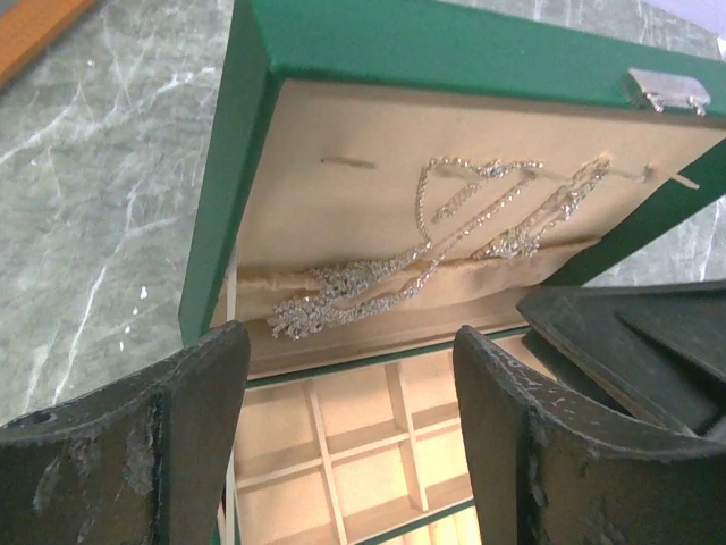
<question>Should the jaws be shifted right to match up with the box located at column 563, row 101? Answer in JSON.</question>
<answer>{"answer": true}</answer>
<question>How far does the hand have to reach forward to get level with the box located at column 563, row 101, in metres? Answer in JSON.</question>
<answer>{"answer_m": 0.029}</answer>
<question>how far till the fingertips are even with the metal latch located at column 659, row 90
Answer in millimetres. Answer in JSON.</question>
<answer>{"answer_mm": 41}</answer>
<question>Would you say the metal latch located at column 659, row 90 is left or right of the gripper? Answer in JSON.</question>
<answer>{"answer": "right"}</answer>
